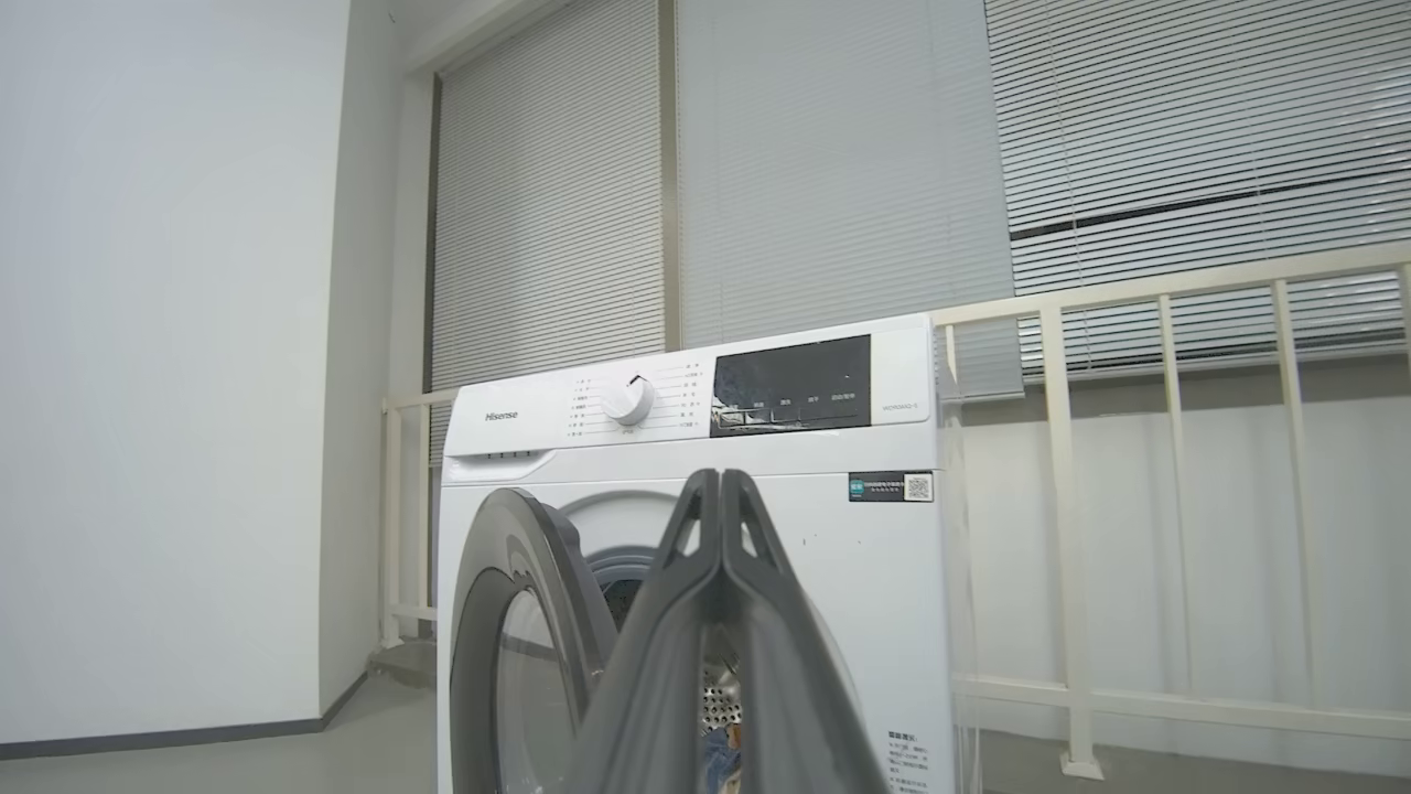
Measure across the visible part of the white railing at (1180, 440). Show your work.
Actual span: about 77.1 cm
Edges: (1170, 274), (1199, 721)
Span in pixels = sqrt((1199 - 1170)^2 + (721 - 274)^2) = 448 px
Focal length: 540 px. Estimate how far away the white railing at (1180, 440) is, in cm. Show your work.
Distance from the camera = focal length * actual span / span in pixels = 540 * 77.1 / 448 = 92.9 cm
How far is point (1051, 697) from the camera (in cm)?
96.1
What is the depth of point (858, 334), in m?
0.46
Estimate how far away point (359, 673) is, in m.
1.61
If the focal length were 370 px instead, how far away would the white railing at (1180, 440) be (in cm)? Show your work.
Distance from the camera = focal length * actual span / span in pixels = 370 * 77.1 / 448 = 63.7 cm
